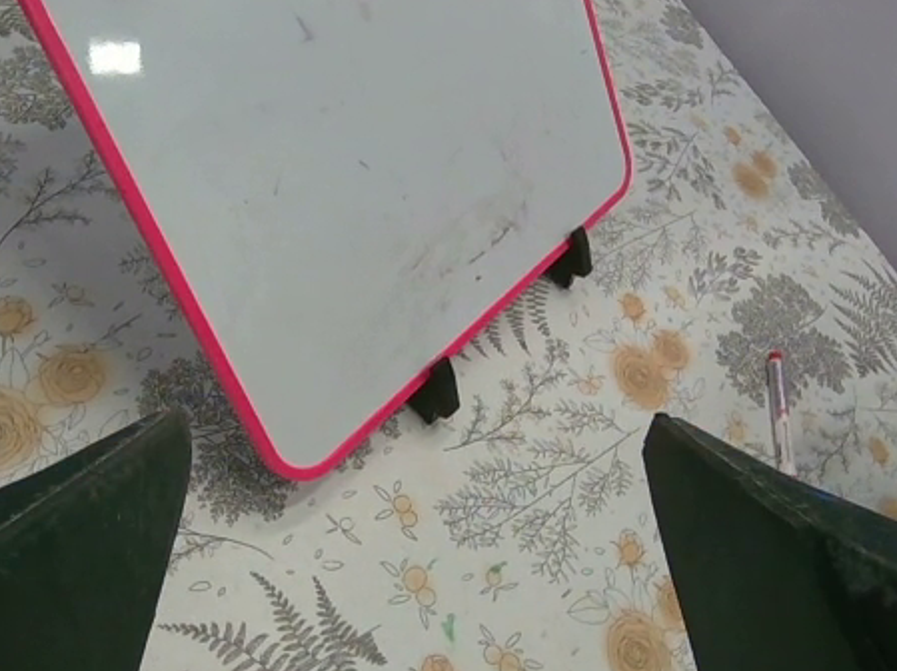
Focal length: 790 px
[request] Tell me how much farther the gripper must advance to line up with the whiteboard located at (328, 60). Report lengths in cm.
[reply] Estimated 23.6 cm.
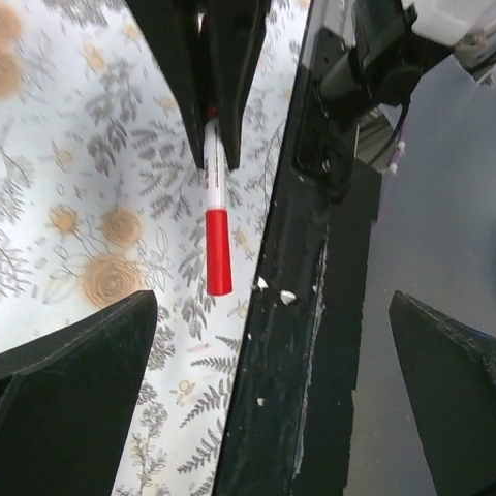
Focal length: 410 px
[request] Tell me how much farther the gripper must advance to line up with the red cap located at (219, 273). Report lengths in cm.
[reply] Estimated 3.4 cm.
